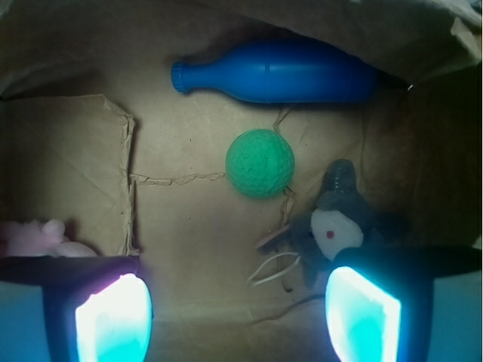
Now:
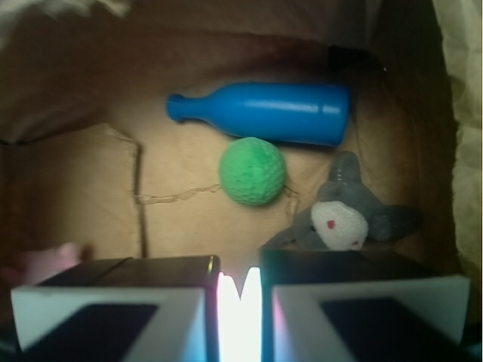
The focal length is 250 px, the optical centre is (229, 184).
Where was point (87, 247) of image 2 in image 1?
[71, 222]
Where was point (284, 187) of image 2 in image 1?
[286, 185]
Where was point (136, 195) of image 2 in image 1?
[130, 174]
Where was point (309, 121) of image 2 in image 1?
moved
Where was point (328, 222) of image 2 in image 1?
[328, 232]
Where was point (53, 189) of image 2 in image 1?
[33, 155]
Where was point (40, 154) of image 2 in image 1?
[19, 113]
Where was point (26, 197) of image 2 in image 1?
[2, 159]
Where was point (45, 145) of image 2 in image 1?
[25, 103]
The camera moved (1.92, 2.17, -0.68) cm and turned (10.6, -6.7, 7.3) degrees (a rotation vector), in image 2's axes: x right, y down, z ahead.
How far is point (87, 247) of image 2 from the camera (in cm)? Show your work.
Match in image 1: (71, 222)
Lens distortion: too large to triangulate
Depth ≈ 16.2 cm
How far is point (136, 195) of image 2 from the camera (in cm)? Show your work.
Match in image 1: (130, 174)
Lens distortion: small
With the camera's turn undone = (130, 174) rotated by (-10.6, 6.7, -7.3) degrees = (164, 231)
Parallax in y = 231 − 195 = 36 px
Pixels from centre = 231 − 184 = 47 px
Depth = (focal length × move down − pixels from centre × move ahead) / parallax = (250 × 2.17 − 47 × (-0.68)) / 36 = (542.5 − (-31.96)) / 36 = 574.46 / 36 = 16.0 cm
